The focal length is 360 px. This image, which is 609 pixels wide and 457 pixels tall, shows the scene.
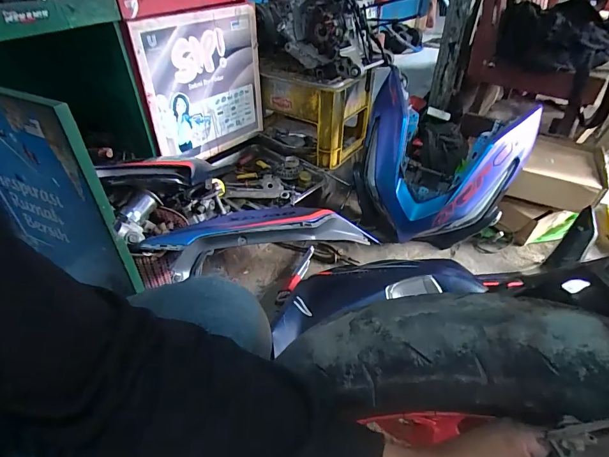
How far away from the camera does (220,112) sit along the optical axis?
1068mm

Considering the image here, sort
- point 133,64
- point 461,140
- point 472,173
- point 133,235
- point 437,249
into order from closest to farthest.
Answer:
1. point 133,235
2. point 133,64
3. point 472,173
4. point 437,249
5. point 461,140

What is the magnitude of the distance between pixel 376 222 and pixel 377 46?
1.761ft

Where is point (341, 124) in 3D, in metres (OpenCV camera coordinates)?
(0.118, -0.333, 1.166)

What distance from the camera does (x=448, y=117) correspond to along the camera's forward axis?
1393 mm

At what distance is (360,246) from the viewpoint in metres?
1.086

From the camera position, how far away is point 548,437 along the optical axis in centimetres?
24.1

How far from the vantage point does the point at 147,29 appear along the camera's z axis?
81.5 cm

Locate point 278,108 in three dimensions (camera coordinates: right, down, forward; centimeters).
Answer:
(-8.7, -40.3, 122.2)

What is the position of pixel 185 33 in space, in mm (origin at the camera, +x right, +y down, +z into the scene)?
(-288, -472, 878)

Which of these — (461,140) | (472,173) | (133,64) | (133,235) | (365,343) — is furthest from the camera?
(461,140)

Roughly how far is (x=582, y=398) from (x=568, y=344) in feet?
0.120

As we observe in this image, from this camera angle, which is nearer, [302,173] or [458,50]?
[302,173]

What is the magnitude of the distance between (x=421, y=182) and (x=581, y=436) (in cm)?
85.9

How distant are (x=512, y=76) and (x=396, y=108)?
47.3 cm

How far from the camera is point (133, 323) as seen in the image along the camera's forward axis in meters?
0.296

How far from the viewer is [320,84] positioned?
1100 mm

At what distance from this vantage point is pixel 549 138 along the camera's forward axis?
1222 mm

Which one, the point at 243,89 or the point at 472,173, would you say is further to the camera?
the point at 243,89

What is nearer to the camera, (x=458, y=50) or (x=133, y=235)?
(x=133, y=235)

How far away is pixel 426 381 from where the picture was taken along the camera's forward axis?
0.282 meters

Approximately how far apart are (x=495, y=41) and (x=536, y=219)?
2.304 feet

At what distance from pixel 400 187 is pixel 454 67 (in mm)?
687
